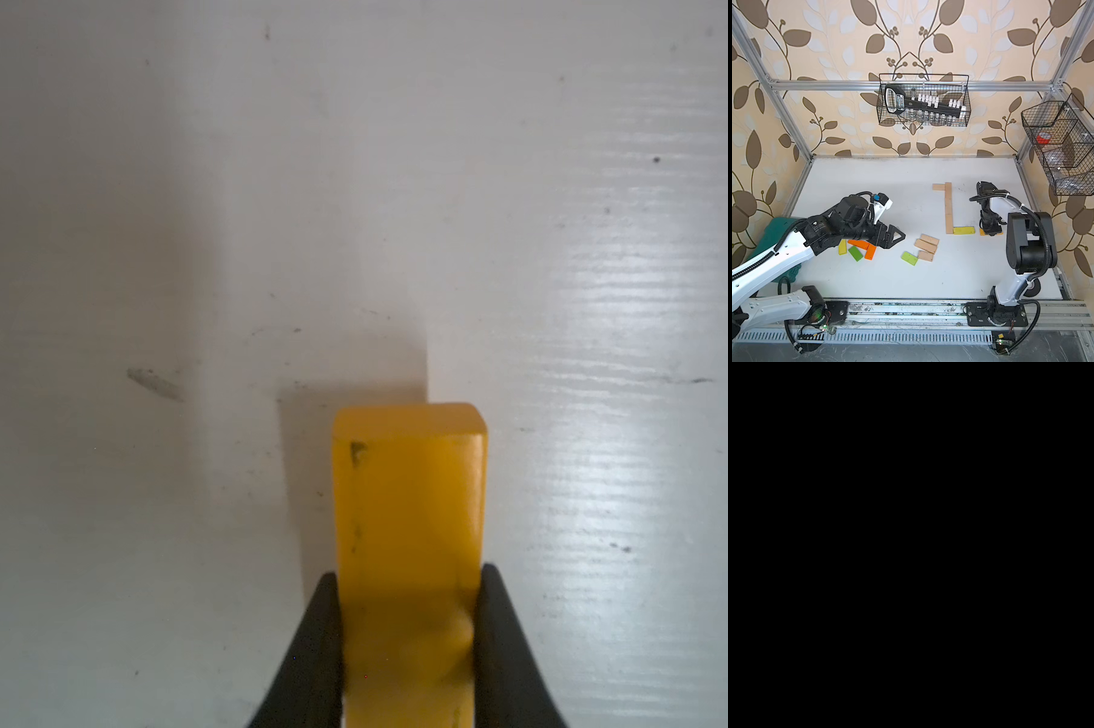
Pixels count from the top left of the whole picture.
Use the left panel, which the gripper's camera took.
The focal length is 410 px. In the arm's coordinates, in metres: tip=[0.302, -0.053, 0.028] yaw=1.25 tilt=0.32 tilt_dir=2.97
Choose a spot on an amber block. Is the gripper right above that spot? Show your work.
Amber block: pixel (410, 499)
Spot straight below the gripper: (397, 590)
Gap right in the picture ~ 0.003 m
Gap up in the picture ~ 0.027 m
Picture right, in the arm's axes = (cos(yaw), sin(yaw)) = (cos(1.25), sin(1.25)) = (0.315, 0.949)
Picture up, in the arm's axes = (-sin(yaw), cos(yaw)) = (-0.949, 0.315)
Move = gap right * picture right + gap up * picture up = 0.003 * (0.315, 0.949) + 0.027 * (-0.949, 0.315) = (-0.025, 0.011) m
New position = tip + move = (0.302, -0.053) + (-0.025, 0.011) = (0.277, -0.042) m
Length of the move = sqrt((-0.025)**2 + 0.011**2) = 0.027 m
Lined up (within 0.02 m)? 0.027 >= 0.02, so no
